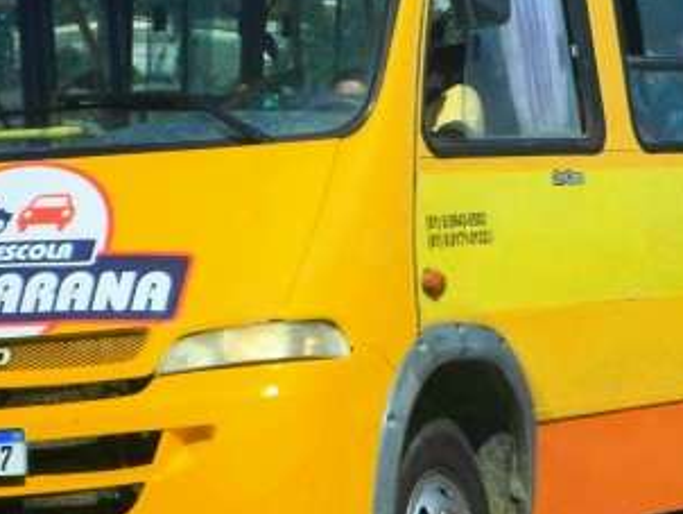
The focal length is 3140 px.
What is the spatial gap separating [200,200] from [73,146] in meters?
0.62

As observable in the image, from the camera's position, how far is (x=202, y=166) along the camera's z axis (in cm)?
941

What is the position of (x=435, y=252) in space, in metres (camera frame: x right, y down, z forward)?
(0.29, -0.01, 9.69)

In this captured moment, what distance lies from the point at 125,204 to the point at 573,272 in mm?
1873

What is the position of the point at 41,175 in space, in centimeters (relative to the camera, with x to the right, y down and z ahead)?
(-91, -25, 955)

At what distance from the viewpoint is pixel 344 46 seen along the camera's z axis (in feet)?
32.0

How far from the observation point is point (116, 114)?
9778 mm

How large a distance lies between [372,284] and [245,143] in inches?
23.5

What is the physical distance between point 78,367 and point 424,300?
120 cm

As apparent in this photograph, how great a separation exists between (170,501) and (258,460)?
274 millimetres

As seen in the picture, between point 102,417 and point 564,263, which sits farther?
point 564,263

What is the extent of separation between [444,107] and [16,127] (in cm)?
135

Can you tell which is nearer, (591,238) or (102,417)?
(102,417)

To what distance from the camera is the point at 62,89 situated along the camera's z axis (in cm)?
995

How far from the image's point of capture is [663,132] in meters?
11.3

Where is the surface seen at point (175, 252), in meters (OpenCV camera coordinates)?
(-0.48, -0.01, 9.09)

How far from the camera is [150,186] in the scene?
936 centimetres

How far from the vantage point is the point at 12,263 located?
9202 millimetres

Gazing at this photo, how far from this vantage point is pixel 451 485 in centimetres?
973

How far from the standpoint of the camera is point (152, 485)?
29.1 ft
